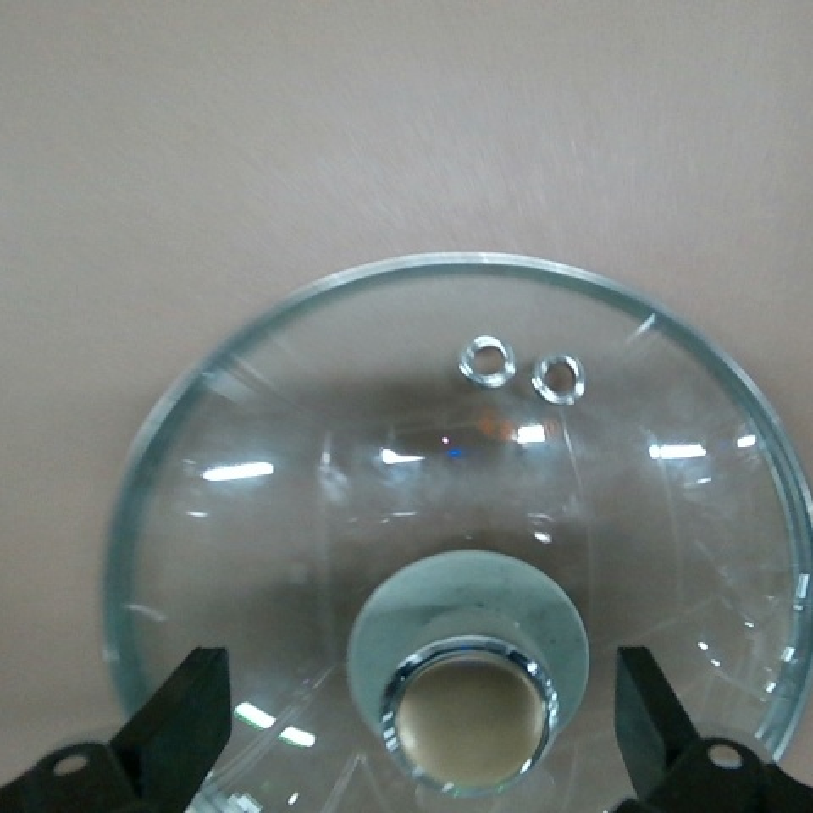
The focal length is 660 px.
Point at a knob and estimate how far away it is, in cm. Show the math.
Pixel: (464, 725)
Opposite edges: (386, 746), (553, 579)
Size in the image = √((553 − 386)² + (746 − 579)²) = 236 px
Real size ≈ 6.3 cm
Depth = focal length × real size / size in the image = 660 × 6.3 / 236 = 17.6 cm
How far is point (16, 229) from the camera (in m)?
0.202
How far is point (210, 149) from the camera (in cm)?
20.0
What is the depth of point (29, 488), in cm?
21.6
